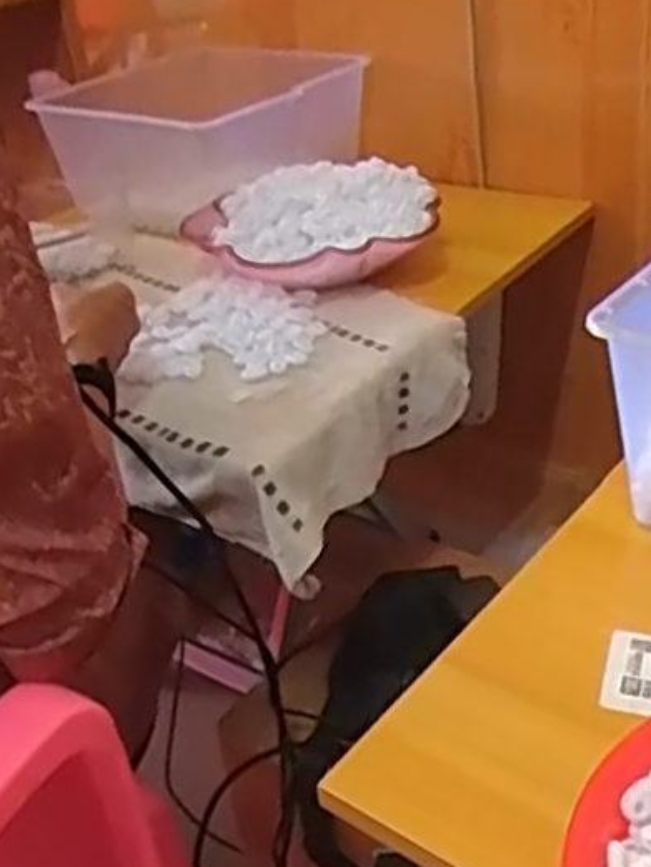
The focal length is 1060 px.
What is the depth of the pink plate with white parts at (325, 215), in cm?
104.9
